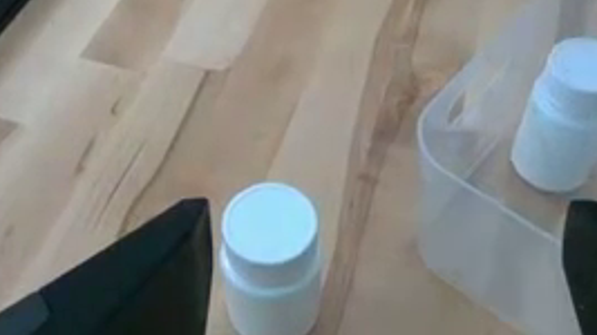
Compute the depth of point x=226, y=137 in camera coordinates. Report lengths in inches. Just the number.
15.8

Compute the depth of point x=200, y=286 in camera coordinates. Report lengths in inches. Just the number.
3.9

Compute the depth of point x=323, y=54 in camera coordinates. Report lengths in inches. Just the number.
17.4

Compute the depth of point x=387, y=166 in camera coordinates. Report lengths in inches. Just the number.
15.4

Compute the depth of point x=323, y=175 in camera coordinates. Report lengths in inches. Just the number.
15.2

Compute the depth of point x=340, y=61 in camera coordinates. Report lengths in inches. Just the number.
17.2

